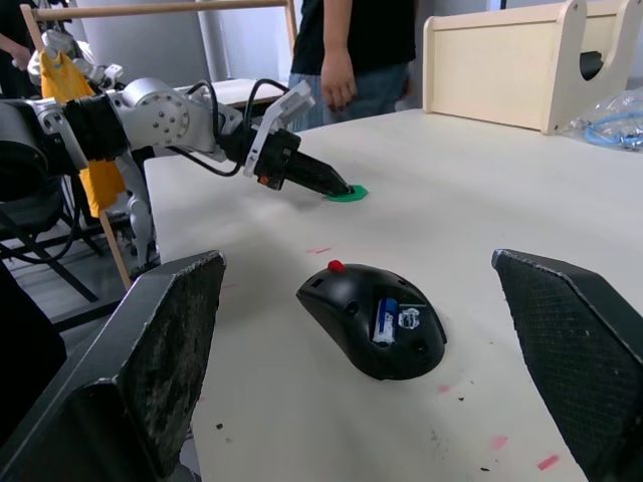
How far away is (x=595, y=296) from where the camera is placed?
0.069m

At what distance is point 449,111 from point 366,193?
0.471m

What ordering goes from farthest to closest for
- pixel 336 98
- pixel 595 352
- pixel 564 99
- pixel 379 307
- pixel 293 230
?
pixel 336 98 → pixel 564 99 → pixel 293 230 → pixel 379 307 → pixel 595 352

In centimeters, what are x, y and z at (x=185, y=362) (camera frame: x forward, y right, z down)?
(7.4, -2.6, 2.5)

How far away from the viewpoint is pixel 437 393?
199 millimetres

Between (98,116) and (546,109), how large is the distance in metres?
0.612

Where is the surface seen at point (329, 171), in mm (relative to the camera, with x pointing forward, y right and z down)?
(447, 9, -70)

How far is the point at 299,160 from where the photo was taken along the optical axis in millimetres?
436

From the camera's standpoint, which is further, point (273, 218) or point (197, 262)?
point (273, 218)

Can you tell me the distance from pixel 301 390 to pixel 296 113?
0.314 metres

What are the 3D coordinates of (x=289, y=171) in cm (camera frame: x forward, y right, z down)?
(43.6, -3.4, -6.8)

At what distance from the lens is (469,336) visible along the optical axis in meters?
0.232

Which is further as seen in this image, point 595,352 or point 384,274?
point 384,274

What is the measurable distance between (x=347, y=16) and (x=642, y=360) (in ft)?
3.341

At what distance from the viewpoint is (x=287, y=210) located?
17.20 inches

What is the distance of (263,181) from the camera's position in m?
0.437

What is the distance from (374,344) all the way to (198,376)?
147mm

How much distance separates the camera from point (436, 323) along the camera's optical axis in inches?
8.89

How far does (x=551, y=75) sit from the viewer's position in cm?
58.9

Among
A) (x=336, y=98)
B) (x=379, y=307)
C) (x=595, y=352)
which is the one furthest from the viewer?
(x=336, y=98)

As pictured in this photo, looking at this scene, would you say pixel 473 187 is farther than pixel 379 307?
Yes

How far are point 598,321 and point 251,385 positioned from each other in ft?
0.619

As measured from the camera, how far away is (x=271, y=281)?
0.313 meters
